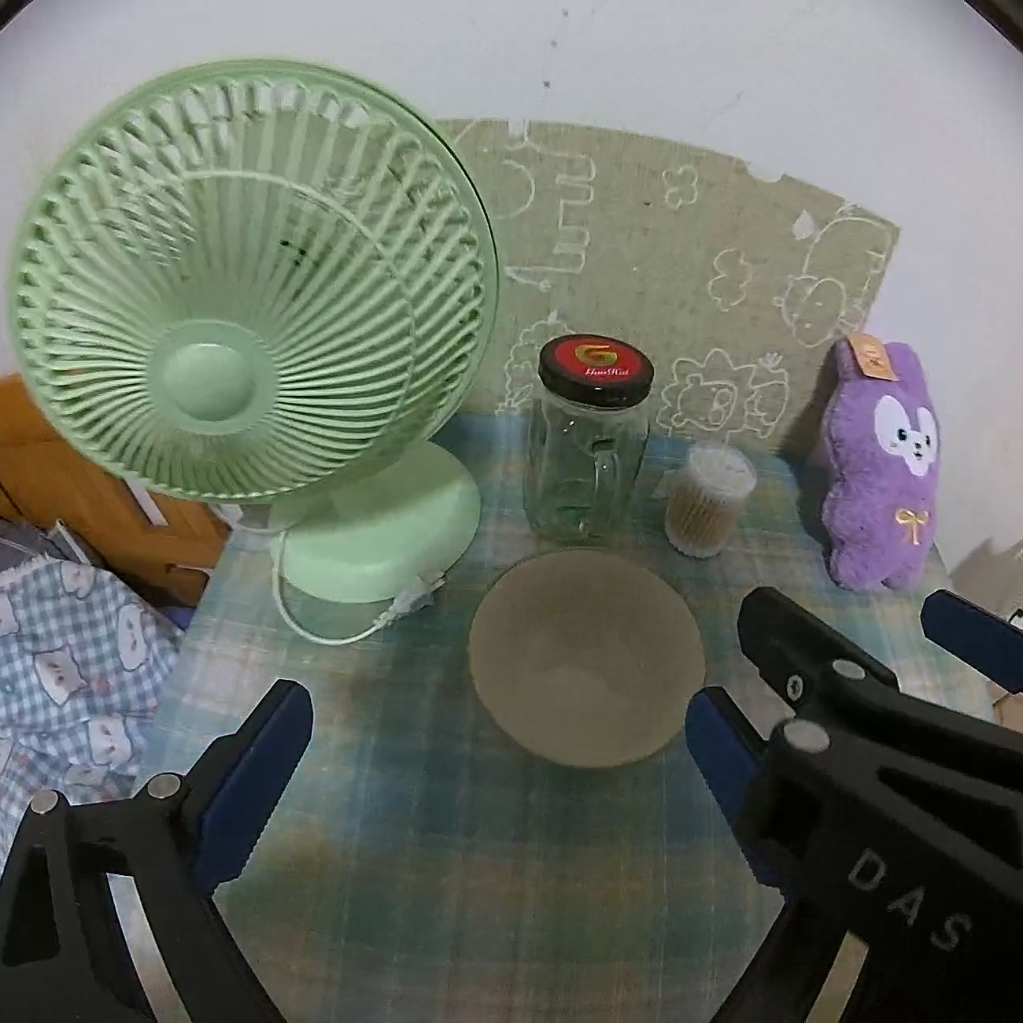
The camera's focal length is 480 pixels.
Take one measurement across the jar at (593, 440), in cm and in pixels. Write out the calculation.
Real span ≈ 7.5 cm
Edge pixels: (529, 431), (645, 448)
Span in pixels = sqrt((645 - 529)^2 + (448 - 431)^2) = 117 px
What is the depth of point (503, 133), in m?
0.242
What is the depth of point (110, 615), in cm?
55.7
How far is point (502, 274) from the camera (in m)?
0.333
